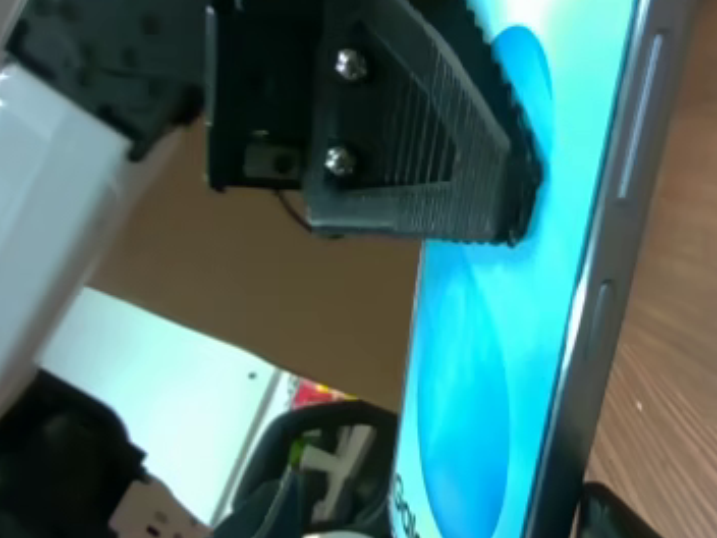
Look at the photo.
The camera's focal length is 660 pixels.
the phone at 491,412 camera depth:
11 cm.
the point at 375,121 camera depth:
14 cm.
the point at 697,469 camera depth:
42 cm.
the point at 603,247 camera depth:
8 cm.
